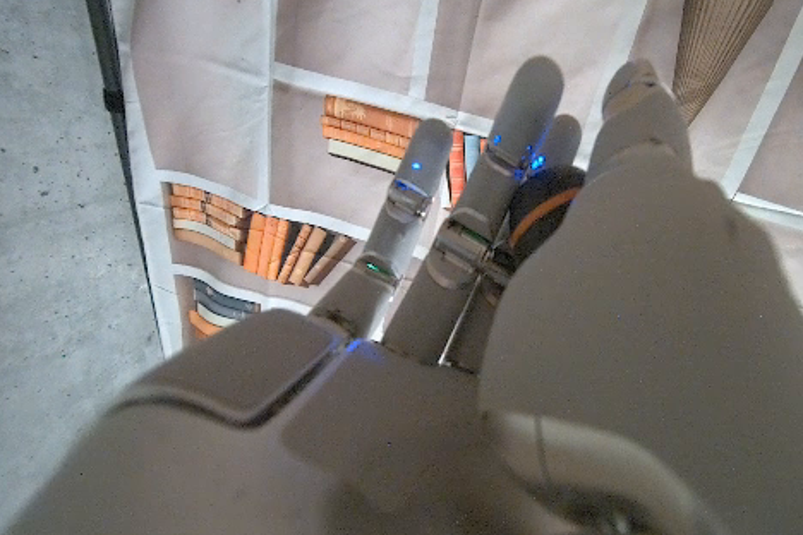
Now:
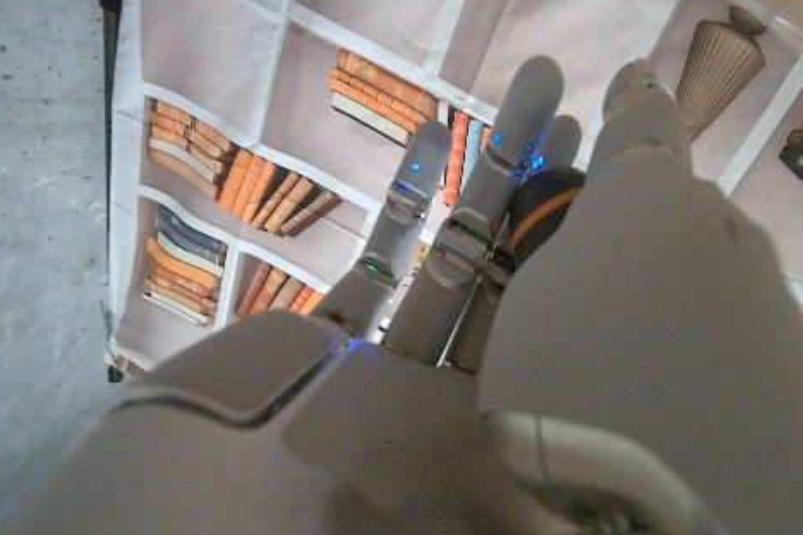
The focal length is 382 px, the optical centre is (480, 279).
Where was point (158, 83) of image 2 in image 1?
[170, 167]
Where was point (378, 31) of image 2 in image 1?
[358, 70]
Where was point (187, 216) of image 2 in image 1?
[219, 285]
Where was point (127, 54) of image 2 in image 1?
[138, 148]
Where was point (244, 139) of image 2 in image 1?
[255, 203]
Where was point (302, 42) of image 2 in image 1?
[289, 98]
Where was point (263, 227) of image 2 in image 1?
[288, 281]
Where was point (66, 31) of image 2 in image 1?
[85, 138]
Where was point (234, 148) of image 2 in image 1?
[247, 213]
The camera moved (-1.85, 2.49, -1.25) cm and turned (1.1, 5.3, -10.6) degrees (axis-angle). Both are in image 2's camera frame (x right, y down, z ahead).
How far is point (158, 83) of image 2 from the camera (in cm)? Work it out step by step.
In image 1: (170, 167)
Lens distortion: small, but non-square pixels can throw off triangulation
Depth by eye ≈ 49.6 cm
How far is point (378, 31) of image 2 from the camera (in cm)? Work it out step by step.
In image 1: (358, 70)
Lens distortion: small, but non-square pixels can throw off triangulation
Depth by eye ≈ 42.5 cm
